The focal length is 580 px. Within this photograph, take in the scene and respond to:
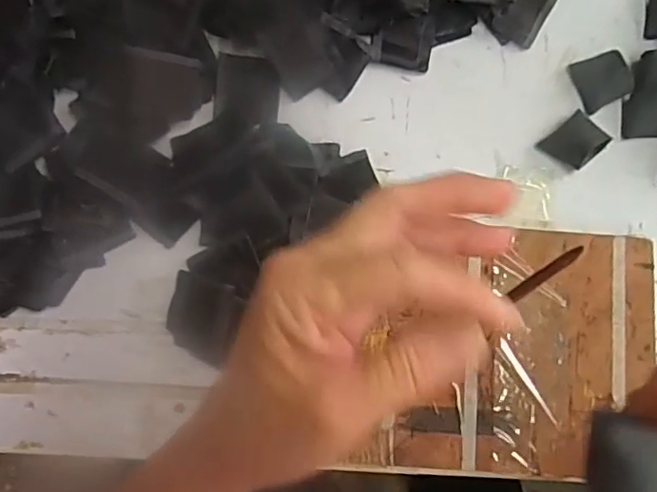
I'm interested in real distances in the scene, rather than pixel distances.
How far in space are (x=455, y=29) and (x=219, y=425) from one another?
409mm

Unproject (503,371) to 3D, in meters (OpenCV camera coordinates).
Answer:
(0.126, 0.092, 0.408)

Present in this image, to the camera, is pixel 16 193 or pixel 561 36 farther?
pixel 561 36

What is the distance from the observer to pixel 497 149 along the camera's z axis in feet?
1.515

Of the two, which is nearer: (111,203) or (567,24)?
(111,203)

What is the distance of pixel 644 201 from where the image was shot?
1.481 ft

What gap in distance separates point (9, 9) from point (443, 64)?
32.5cm

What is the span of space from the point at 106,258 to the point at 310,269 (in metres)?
0.301

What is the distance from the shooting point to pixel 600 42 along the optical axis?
1.592ft

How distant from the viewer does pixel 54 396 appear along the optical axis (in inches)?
16.50

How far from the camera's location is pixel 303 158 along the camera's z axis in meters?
0.434

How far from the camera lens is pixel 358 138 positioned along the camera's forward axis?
1.527 feet

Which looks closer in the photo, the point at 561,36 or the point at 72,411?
the point at 72,411

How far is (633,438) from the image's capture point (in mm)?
176

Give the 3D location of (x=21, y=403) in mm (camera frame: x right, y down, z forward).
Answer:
(-219, 114, 413)

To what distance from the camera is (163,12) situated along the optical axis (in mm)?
446

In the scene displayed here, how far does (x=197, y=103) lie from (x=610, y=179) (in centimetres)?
32.7

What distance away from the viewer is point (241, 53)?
487mm

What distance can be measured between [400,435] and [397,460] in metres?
0.017

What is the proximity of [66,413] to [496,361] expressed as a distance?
1.035 feet

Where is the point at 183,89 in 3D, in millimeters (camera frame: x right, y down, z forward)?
(-109, -116, 456)
